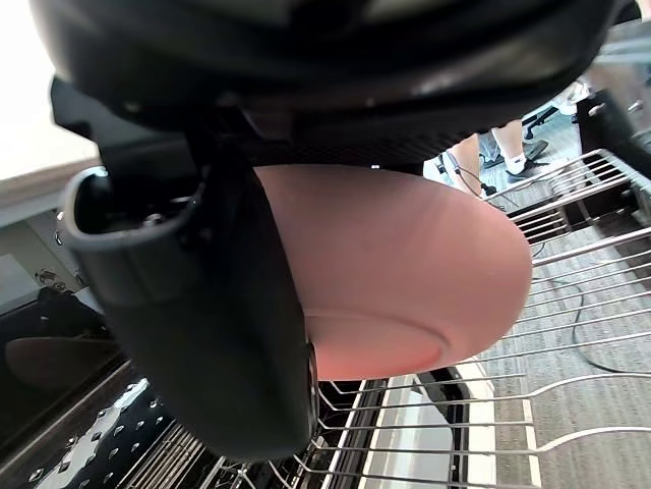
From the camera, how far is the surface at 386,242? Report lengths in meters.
0.088
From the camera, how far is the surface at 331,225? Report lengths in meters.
0.085
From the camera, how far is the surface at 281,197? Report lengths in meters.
0.083
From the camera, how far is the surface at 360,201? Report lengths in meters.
0.086
